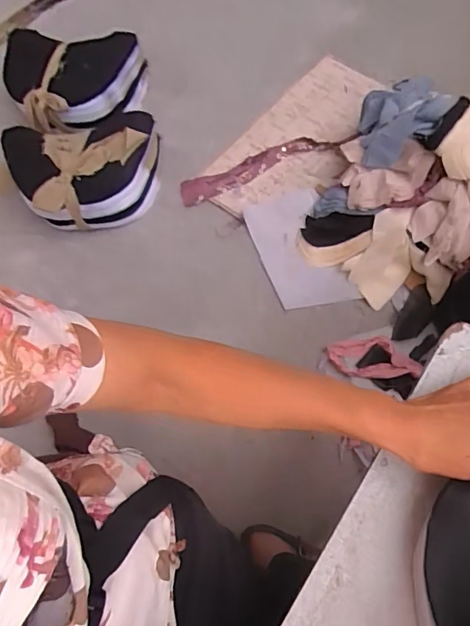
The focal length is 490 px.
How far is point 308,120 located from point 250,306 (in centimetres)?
49.4

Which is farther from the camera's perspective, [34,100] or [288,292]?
[34,100]

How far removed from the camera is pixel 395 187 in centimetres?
93.9

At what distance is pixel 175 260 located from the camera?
106.6cm

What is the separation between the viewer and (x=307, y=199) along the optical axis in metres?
1.083

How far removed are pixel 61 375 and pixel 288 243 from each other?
78.7cm

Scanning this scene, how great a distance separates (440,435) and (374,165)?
2.437 feet

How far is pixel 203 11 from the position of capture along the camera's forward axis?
5.110 ft

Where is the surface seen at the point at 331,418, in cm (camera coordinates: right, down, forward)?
(7.7, 8.3, 37.2)

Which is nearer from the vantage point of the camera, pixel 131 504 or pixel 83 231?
pixel 131 504

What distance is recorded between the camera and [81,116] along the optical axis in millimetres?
1115

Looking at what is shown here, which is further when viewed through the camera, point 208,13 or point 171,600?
point 208,13

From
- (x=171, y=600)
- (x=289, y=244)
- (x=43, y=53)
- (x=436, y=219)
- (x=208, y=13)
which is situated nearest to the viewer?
(x=171, y=600)

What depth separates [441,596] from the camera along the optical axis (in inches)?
12.80

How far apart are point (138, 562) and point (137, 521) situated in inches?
1.43

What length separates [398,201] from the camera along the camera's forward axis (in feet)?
3.089

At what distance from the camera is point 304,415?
1.241 feet

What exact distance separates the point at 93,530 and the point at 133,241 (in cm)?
76.7

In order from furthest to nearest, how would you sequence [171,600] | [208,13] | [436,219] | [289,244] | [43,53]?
[208,13] > [43,53] > [289,244] > [436,219] > [171,600]

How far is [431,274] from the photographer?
933 millimetres

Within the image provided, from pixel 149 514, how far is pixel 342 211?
2.400 feet

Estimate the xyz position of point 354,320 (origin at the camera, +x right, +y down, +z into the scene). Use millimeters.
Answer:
(239, 17, 956)

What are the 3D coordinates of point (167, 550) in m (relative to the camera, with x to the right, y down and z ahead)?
(-0.064, 0.224, 0.441)
